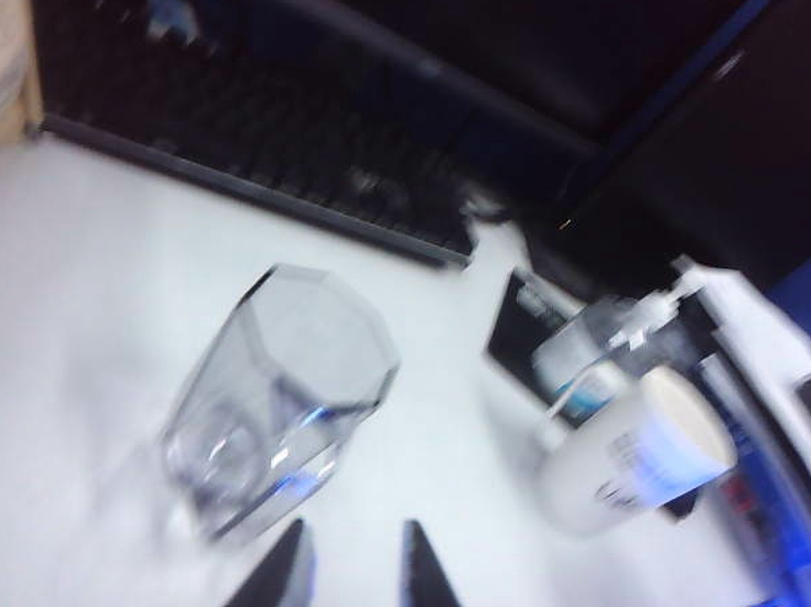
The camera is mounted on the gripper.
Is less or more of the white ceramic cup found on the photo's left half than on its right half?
less
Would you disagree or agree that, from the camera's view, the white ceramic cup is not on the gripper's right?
disagree
